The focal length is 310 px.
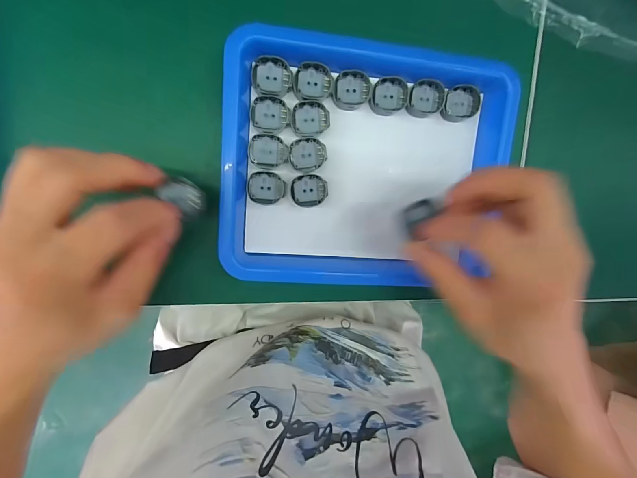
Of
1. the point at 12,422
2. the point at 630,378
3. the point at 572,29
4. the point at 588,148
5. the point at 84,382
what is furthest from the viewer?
the point at 630,378

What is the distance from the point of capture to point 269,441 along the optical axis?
0.198m

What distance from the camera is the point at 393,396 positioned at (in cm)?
28.2

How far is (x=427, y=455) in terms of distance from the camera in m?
0.224

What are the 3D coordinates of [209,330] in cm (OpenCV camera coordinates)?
(-12.0, 10.0, 34.0)

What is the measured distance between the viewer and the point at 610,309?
116.4 centimetres

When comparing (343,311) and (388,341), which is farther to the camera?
(343,311)

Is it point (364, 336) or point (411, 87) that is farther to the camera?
point (364, 336)

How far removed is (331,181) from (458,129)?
115 mm

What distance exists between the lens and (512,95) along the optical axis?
237 mm

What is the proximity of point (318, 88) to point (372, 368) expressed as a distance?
0.830ft

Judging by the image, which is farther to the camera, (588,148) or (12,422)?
(588,148)

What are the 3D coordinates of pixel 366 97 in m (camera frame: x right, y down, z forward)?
(0.036, -0.107, 0.235)

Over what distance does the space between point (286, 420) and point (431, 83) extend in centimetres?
27.2

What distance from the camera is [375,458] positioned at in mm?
213

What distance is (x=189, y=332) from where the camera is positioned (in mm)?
340

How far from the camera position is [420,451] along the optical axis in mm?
226

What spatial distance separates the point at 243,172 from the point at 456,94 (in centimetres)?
17.8

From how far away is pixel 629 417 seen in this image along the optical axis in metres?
1.061

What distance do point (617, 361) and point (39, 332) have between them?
63.11 inches

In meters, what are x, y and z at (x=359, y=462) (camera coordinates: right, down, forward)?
(0.028, 0.150, 0.207)

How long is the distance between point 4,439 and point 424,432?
28.6 cm

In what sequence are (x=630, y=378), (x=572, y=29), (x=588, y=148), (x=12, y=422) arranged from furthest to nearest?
(x=630, y=378) > (x=588, y=148) > (x=572, y=29) > (x=12, y=422)
